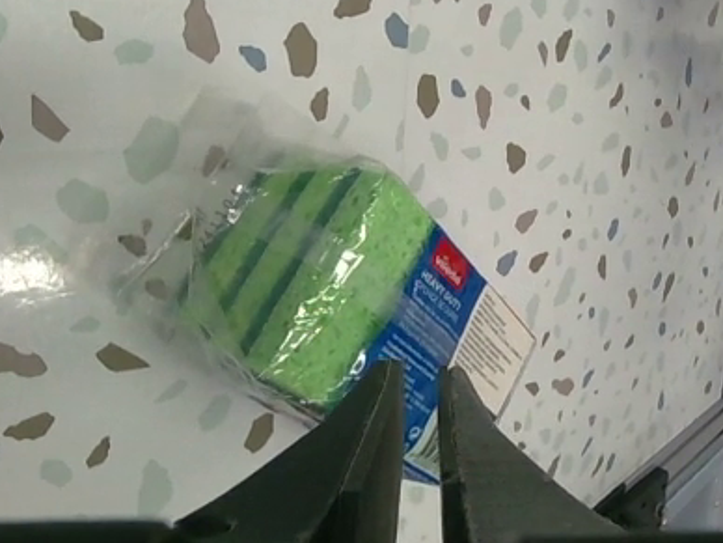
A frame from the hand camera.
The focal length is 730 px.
Query: For this image, determine the depth of pixel (x=710, y=2).
a: 0.323 m
b: 0.135 m
c: 0.209 m
d: 0.499 m
Result: d
Query: what depth is pixel (x=511, y=127) at
a: 0.361 m
b: 0.179 m
Result: a
Query: Which one is more in the foreground, pixel (x=228, y=209) or pixel (x=410, y=146)?
a: pixel (x=410, y=146)
b: pixel (x=228, y=209)
Result: b
